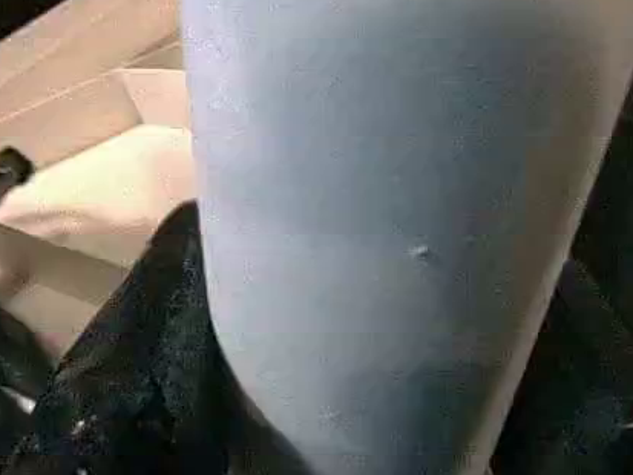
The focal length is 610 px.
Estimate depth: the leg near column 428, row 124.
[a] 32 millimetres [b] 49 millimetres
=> b
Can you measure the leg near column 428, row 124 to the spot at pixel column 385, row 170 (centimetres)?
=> 0.5 centimetres
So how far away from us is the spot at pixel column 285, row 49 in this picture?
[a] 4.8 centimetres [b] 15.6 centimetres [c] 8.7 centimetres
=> a
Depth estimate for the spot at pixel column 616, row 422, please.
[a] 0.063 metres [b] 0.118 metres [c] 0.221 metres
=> a
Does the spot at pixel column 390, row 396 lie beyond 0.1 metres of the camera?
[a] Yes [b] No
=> b
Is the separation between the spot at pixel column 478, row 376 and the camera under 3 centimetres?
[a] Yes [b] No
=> b
